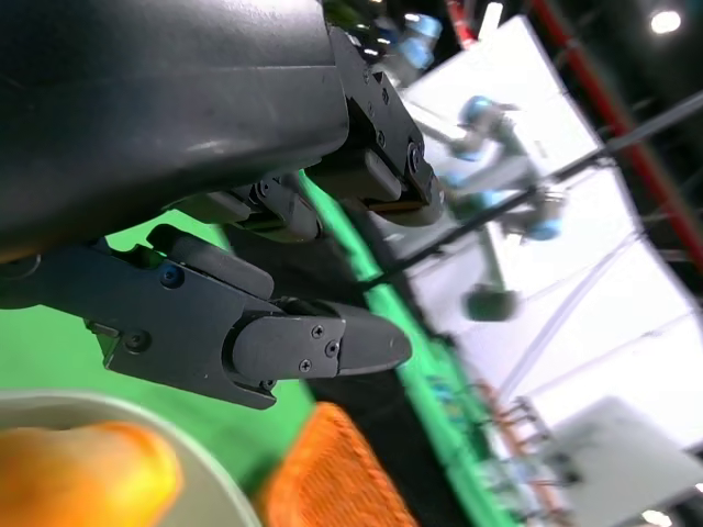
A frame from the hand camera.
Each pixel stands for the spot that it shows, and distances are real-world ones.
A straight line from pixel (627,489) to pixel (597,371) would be 0.78 metres long.
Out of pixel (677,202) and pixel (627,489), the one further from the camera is pixel (677,202).
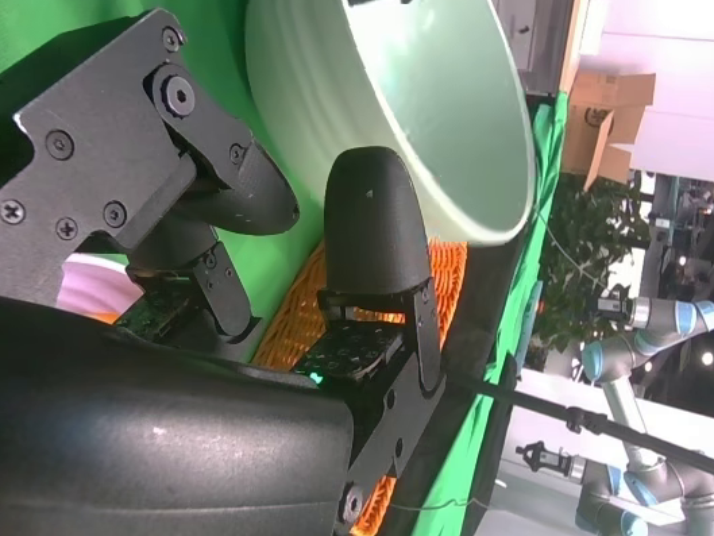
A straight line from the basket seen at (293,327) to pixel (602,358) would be 1.42 metres long.
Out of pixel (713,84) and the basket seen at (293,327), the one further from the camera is pixel (713,84).
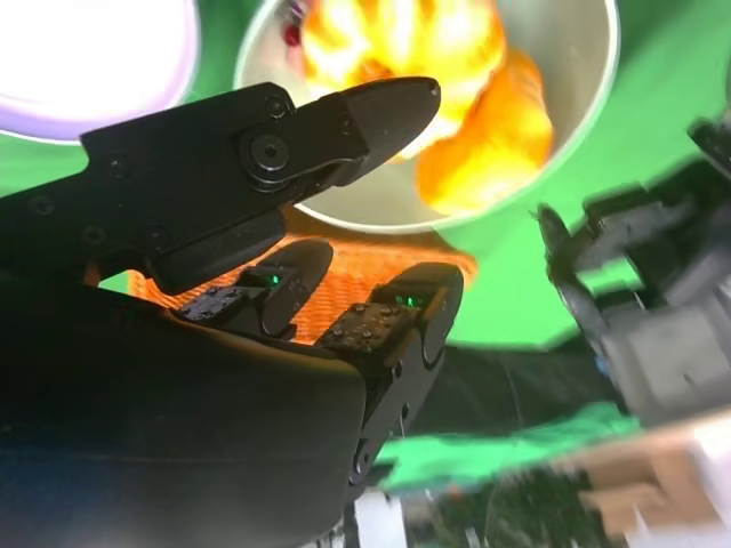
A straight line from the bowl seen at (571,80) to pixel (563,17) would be 0.03 metres long.
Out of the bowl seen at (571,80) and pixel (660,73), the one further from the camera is pixel (660,73).
